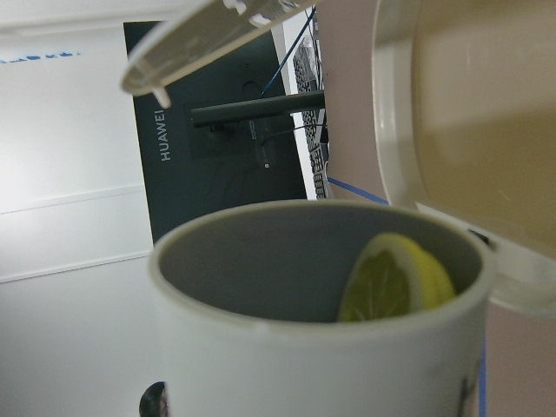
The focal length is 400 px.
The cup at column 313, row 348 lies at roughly 7.0 centimetres from the camera.
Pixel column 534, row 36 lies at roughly 19.5 centimetres from the camera.
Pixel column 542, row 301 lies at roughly 11.5 centimetres from the camera.
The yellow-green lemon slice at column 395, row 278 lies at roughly 11.3 centimetres from the camera.
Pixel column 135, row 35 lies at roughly 83.1 centimetres from the camera.
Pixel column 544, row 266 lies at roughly 12.0 centimetres from the camera.
